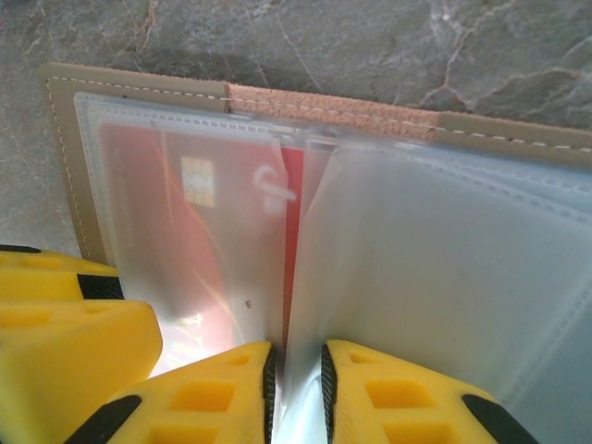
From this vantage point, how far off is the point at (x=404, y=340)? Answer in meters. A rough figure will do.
0.08m
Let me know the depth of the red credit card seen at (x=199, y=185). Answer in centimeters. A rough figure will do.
9cm
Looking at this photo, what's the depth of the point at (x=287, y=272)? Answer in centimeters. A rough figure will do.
8cm
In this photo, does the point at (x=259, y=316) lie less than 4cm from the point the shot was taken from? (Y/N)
N
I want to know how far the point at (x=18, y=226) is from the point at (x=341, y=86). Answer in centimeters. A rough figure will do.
15cm
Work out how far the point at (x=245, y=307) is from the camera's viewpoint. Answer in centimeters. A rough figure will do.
9cm
